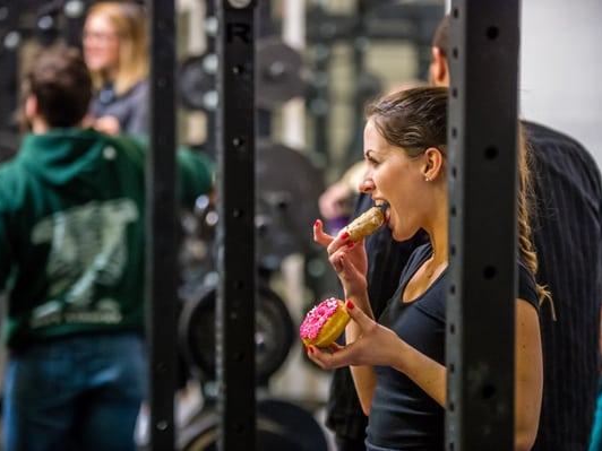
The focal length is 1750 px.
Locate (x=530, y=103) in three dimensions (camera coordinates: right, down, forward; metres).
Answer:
(0.37, -0.20, 2.83)

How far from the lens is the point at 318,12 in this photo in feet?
38.0

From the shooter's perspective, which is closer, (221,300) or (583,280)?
(583,280)

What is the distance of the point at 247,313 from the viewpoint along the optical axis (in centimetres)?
352

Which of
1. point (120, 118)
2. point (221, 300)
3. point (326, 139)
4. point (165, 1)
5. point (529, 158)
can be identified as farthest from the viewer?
point (326, 139)

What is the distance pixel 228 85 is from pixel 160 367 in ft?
4.79

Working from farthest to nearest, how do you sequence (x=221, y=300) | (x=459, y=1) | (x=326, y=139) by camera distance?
(x=326, y=139) > (x=221, y=300) > (x=459, y=1)

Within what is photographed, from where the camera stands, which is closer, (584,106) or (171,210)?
(584,106)

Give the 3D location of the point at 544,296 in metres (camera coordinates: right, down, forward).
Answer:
(0.37, 0.11, 2.65)

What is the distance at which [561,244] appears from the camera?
2.73 m

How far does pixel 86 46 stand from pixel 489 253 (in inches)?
205

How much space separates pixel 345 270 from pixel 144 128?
4540mm

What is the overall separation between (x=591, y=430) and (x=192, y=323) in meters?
2.48

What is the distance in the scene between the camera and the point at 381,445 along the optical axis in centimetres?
262

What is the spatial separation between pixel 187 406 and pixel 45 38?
8.38 ft

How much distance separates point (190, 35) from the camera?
9171 mm

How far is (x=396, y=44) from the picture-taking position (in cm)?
1273

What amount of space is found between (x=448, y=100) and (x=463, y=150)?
0.19 m

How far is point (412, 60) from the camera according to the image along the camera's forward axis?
44.6 ft

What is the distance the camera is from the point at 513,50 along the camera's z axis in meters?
2.22

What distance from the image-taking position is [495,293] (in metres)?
2.25

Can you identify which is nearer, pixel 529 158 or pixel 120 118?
pixel 529 158

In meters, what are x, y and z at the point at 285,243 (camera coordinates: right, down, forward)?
(-0.05, 0.06, 6.11)
